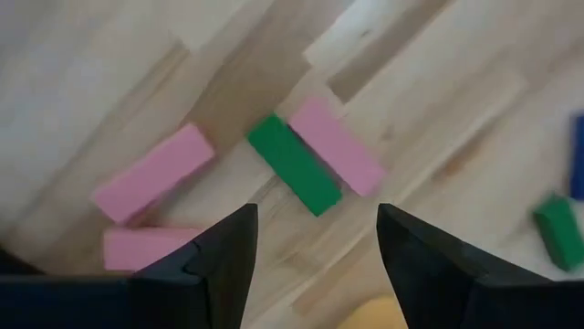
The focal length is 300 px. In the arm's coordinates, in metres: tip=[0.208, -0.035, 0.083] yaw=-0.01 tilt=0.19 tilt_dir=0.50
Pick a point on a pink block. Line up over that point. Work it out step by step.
Pink block: pixel (327, 137)
Going straight down, the gripper lands at: (285, 161)
Error right in the image ≈ 0.031 m
Error up in the image ≈ 0.013 m
Image right, in the arm's axes = (cos(yaw), sin(yaw)) = (cos(-0.01), sin(-0.01)) = (1.000, -0.010)
Image up, in the arm's axes = (-sin(yaw), cos(yaw)) = (0.010, 1.000)
Move = error right × image right + error up × image up = 0.031 × (1.000, -0.010) + 0.013 × (0.010, 1.000) = (0.031, 0.013) m
New position = tip + move = (0.208, -0.035) + (0.031, 0.013) = (0.239, -0.022) m
Distance to move = √(0.031² + 0.013²) = 0.034 m
Lined up before moving (within 0.02 m)? 0.034 ≥ 0.02, so no
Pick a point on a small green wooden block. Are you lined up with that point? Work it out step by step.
Small green wooden block: pixel (554, 216)
Going straight down, the gripper lands at: (285, 161)
Error right in the image ≈ 0.237 m
Error up in the image ≈ -0.061 m
Image right, in the arm's axes = (cos(yaw), sin(yaw)) = (cos(-0.01), sin(-0.01)) = (1.000, -0.010)
Image up, in the arm's axes = (-sin(yaw), cos(yaw)) = (0.010, 1.000)
Move = error right × image right + error up × image up = 0.237 × (1.000, -0.010) + (-0.061) × (0.010, 1.000) = (0.236, -0.063) m
New position = tip + move = (0.208, -0.035) + (0.236, -0.063) = (0.444, -0.098) m
Distance to move = √(0.236² + (-0.063)²) = 0.244 m
Lined up (within 0.02 m)? 0.244 ≥ 0.02, so no
